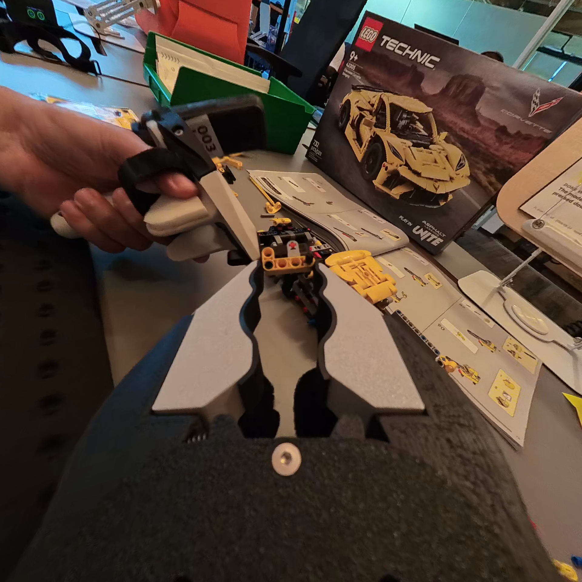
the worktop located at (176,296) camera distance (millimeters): 220
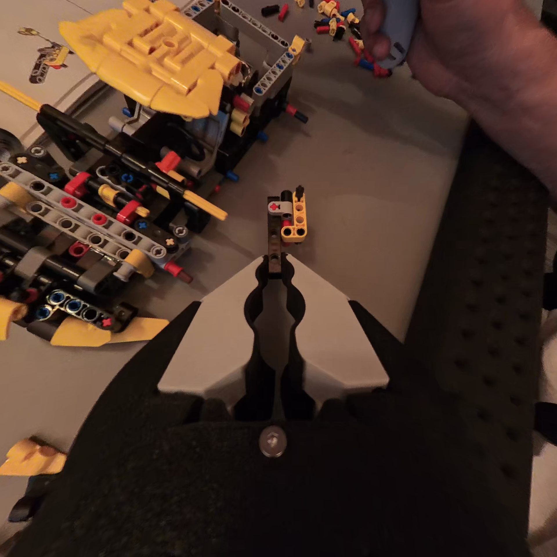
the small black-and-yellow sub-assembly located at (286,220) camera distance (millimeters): 149
